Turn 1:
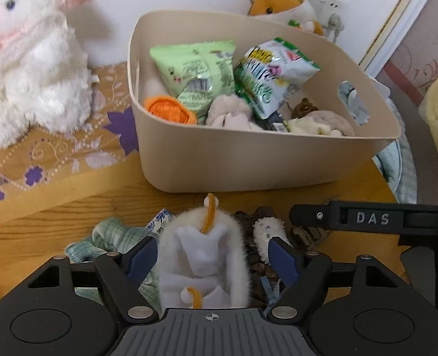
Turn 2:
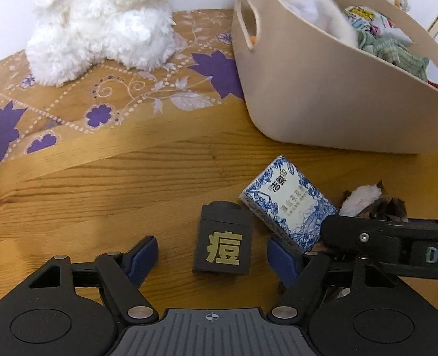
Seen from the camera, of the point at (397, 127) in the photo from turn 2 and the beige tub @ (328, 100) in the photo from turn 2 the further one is the point at (397, 127) in the photo from turn 2.
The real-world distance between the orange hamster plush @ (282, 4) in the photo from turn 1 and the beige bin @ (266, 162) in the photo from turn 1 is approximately 277 millimetres.
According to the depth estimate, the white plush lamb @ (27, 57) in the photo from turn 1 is 162 millimetres from the camera.
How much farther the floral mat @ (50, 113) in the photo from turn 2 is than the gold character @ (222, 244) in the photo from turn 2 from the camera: 56 millimetres.
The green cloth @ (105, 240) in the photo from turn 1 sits 164 millimetres from the camera.
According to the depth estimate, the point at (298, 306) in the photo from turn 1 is 62 millimetres from the camera.
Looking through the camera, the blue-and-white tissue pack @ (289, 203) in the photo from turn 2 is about 167 millimetres away.
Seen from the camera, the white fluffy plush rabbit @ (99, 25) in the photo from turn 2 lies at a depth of 172 millimetres.
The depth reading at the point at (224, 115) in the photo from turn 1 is 258 millimetres.
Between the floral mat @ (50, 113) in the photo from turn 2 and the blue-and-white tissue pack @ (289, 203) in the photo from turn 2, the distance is 234 millimetres.
